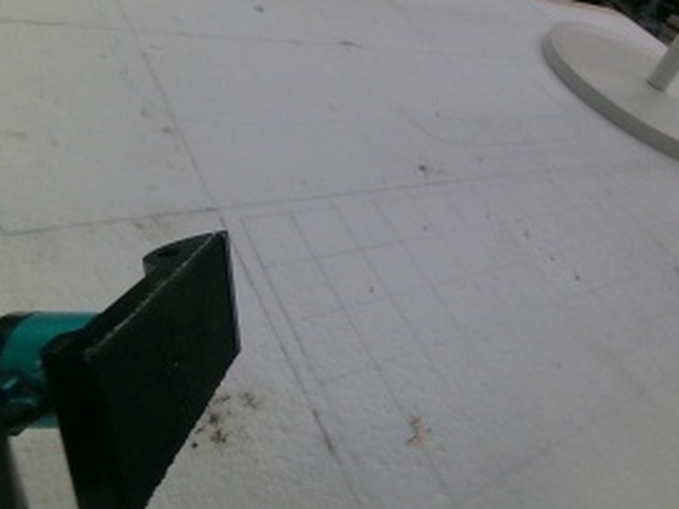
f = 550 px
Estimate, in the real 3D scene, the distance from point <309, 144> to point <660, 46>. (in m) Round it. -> about 0.57 m
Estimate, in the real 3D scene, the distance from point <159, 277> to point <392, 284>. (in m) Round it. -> about 0.13 m
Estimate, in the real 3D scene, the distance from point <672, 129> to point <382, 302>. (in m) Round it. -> about 0.32 m
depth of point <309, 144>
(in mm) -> about 255 mm
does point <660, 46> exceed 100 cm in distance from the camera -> no
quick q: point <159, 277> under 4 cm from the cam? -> no
